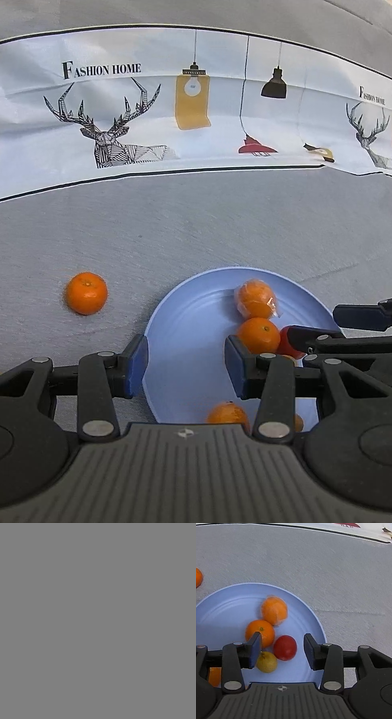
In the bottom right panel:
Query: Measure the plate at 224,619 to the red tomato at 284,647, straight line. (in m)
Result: 0.10 m
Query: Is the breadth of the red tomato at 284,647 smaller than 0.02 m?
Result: no
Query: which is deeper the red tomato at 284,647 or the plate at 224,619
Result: the plate
